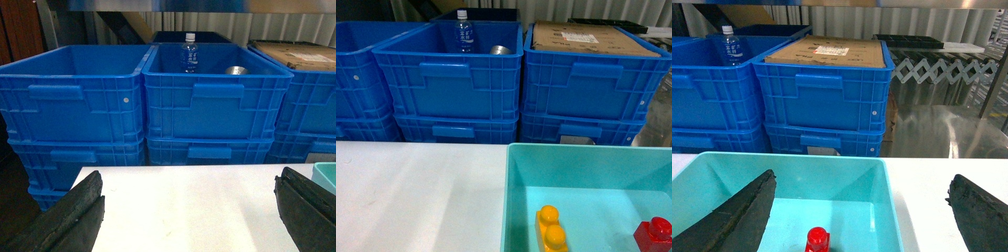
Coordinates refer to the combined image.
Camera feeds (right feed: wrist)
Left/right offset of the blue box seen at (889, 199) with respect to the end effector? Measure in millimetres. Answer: Right: 52 millimetres.
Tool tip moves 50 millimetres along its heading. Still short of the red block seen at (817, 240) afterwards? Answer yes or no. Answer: Yes.
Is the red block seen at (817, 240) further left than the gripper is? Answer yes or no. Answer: Yes.
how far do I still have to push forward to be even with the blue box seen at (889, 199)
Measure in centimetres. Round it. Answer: 12 centimetres.
